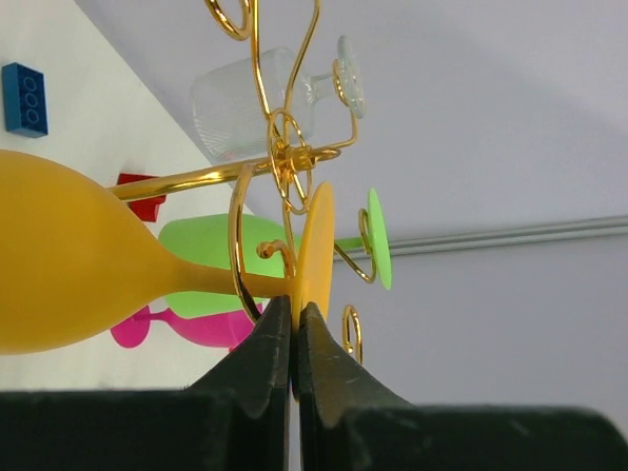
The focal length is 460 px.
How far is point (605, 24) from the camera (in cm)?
53.4
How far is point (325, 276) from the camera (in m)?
0.17
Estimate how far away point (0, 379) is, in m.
0.41
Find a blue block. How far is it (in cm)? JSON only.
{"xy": [23, 79], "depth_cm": 43.7}
